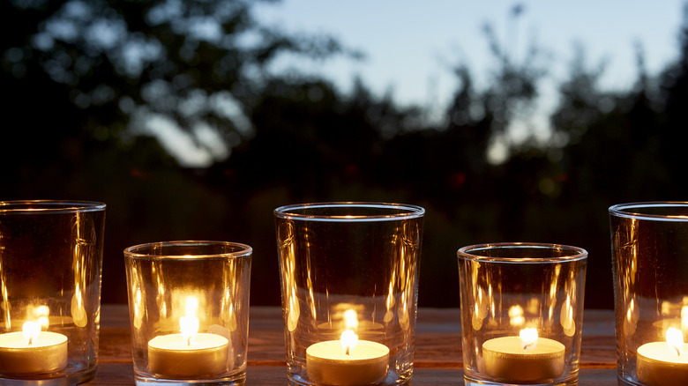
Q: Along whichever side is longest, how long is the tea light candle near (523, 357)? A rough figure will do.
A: About 37 mm, I think.
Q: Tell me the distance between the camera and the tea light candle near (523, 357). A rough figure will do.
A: I'd say 482 mm.
